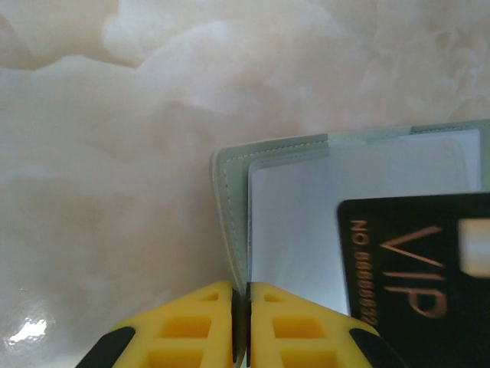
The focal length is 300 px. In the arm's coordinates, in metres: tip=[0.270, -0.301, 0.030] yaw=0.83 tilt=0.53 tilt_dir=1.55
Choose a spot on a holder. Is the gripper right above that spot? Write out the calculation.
Holder: pixel (232, 201)
Going straight down, the gripper lands at: (225, 278)
Gap right in the image: about 0.003 m
Gap up in the image: about 0.028 m
Image right, in the arm's axes = (cos(yaw), sin(yaw)) = (cos(0.83), sin(0.83)) = (0.675, 0.738)
Image up, in the arm's axes = (-sin(yaw), cos(yaw)) = (-0.738, 0.675)
Move = gap right * image right + gap up * image up = 0.003 * (0.675, 0.738) + 0.028 * (-0.738, 0.675) = (-0.019, 0.021) m
New position = tip + move = (0.270, -0.301) + (-0.019, 0.021) = (0.251, -0.280) m
Distance to move = sqrt((-0.019)^2 + 0.021^2) = 0.028 m
Lined up (within 0.02 m)? 0.028 >= 0.02, so no
